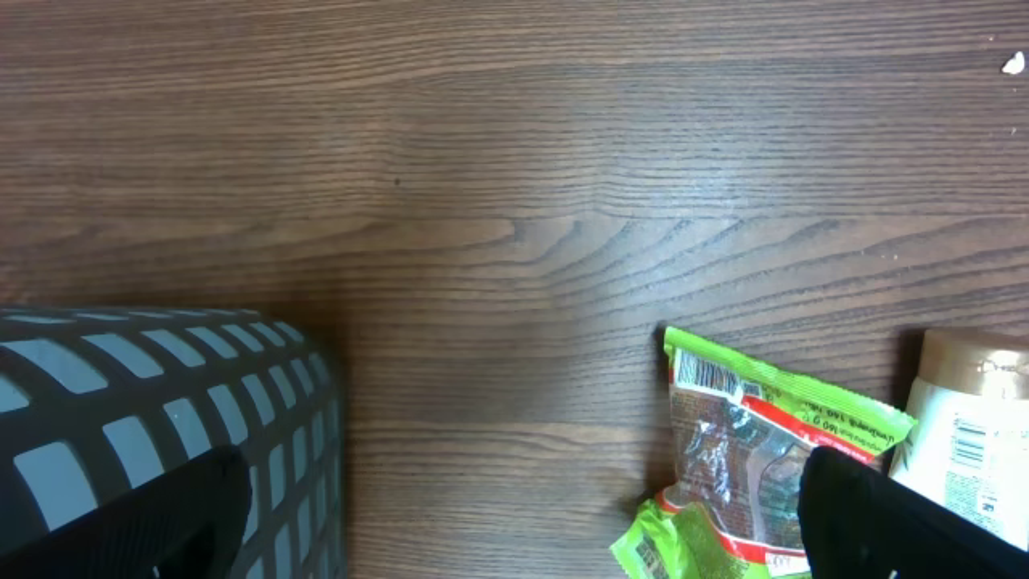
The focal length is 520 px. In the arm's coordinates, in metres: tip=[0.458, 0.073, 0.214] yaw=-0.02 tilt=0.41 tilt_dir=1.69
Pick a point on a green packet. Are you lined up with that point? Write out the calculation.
Green packet: pixel (756, 412)
Going straight down, the gripper lands at: (536, 329)
Offset right in the picture: about 0.117 m
Offset up in the picture: about -0.037 m
Picture right, in the arm's axes = (cos(yaw), sin(yaw)) = (cos(-0.02), sin(-0.02)) = (1.000, -0.020)
Picture up, in the arm's axes = (-sin(yaw), cos(yaw)) = (0.020, 1.000)
Move = offset right * picture right + offset up * picture up = 0.117 * (1.000, -0.020) + (-0.037) * (0.020, 1.000) = (0.116, -0.039) m
Goal = tip + move = (0.458, 0.073) + (0.116, -0.039) = (0.574, 0.034) m
Distance to move = sqrt(0.116^2 + (-0.039)^2) = 0.122 m
Lined up (within 0.02 m)? 0.122 >= 0.02, so no
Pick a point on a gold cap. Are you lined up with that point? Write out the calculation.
Gold cap: pixel (973, 361)
Going straight down, the gripper lands at: (536, 329)
Offset right in the picture: about 0.223 m
Offset up in the picture: about -0.007 m
Picture right, in the arm's axes = (cos(yaw), sin(yaw)) = (cos(-0.02), sin(-0.02)) = (1.000, -0.020)
Picture up, in the arm's axes = (-sin(yaw), cos(yaw)) = (0.020, 1.000)
Move = offset right * picture right + offset up * picture up = 0.223 * (1.000, -0.020) + (-0.007) * (0.020, 1.000) = (0.223, -0.011) m
Goal = tip + move = (0.458, 0.073) + (0.223, -0.011) = (0.681, 0.062) m
Distance to move = sqrt(0.223^2 + (-0.011)^2) = 0.223 m
Lined up (within 0.02 m)? 0.223 >= 0.02, so no
